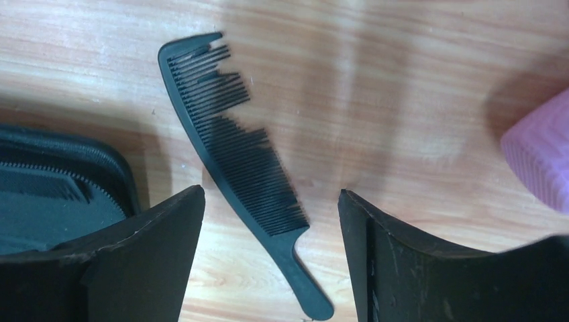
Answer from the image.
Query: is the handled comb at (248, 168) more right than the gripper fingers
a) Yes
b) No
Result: b
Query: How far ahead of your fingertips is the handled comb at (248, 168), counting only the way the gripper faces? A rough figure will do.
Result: 7mm
